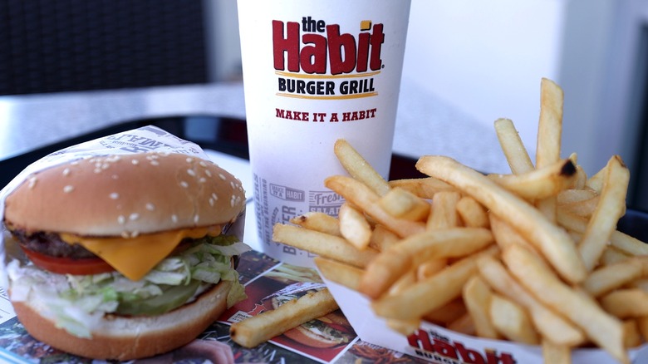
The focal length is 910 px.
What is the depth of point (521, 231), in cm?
39.3
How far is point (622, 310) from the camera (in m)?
0.386
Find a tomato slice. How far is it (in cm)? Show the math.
Pixel: (68, 263)
Edge pixels: (27, 257), (114, 269)
Span in the image = √((114 − 27)² + (269 − 257)²) = 88 px
True span ≈ 4.1 cm
Depth = focal length × true span / span in the image = 910 × 4.1 / 88 = 42.4 cm
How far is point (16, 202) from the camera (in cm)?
43.1
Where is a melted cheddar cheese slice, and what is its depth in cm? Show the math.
Pixel: (137, 248)
Edge pixels: (66, 242), (217, 233)
Span in the image = √((217 − 66)² + (242 − 233)²) = 151 px
True span ≈ 7.0 cm
Depth = focal length × true span / span in the image = 910 × 7.0 / 151 = 42.2 cm
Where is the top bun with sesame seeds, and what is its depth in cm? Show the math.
Pixel: (126, 196)
Edge pixels: (7, 203), (243, 189)
Span in the image = √((243 − 7)² + (203 − 189)²) = 236 px
True span ≈ 11.1 cm
Depth = focal length × true span / span in the image = 910 × 11.1 / 236 = 42.8 cm
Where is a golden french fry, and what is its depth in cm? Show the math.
Pixel: (511, 213)
Edge pixels: (428, 155), (586, 270)
Span in the image = √((586 − 428)² + (270 − 155)²) = 195 px
True span ≈ 8.4 cm
Depth = focal length × true span / span in the image = 910 × 8.4 / 195 = 39.2 cm
